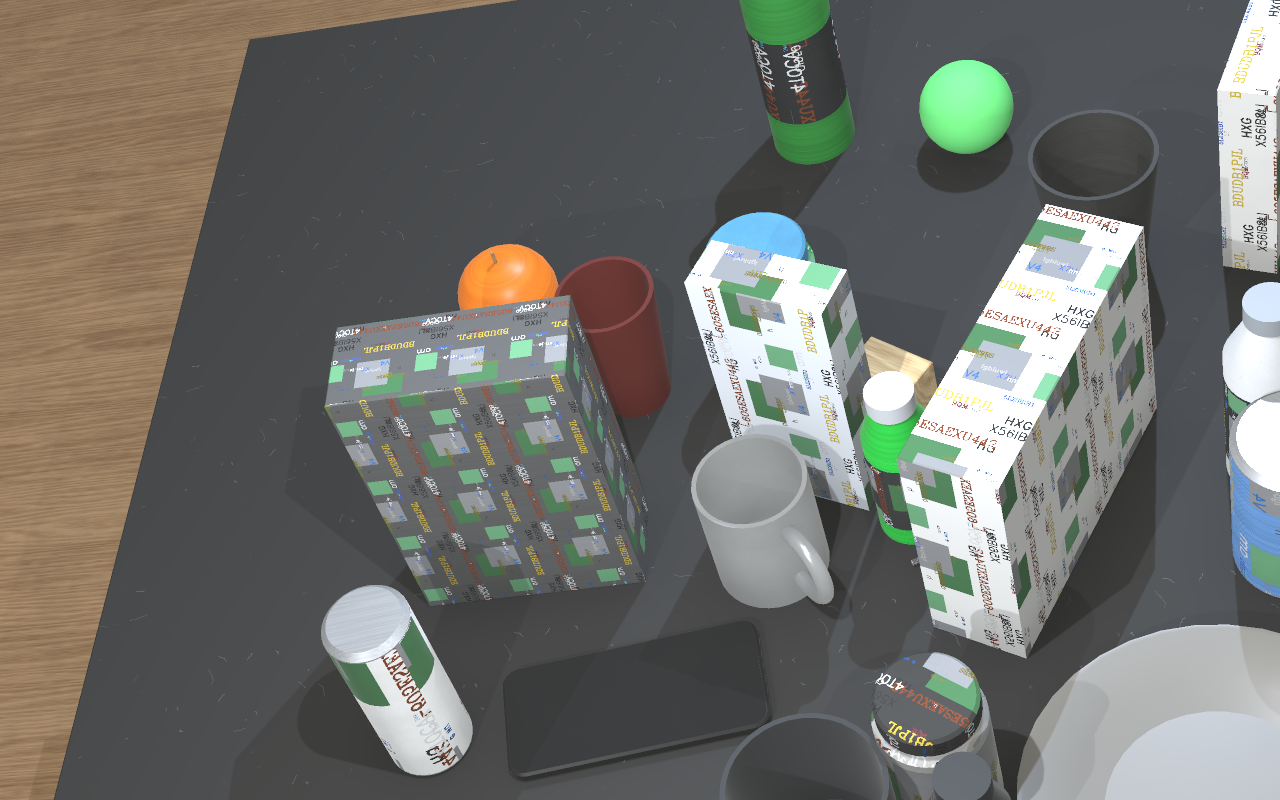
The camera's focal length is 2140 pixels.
Input: distance from camera to the jar near (929, 720)?
Output: Roughly 1.12 m.
Input: What's the camera's distance to the cup near (1097, 166)?
Output: Estimated at 1.42 m.
Input: How distant is the jar near (929, 720) from the phone near (635, 700)?
Output: Approximately 0.23 m.
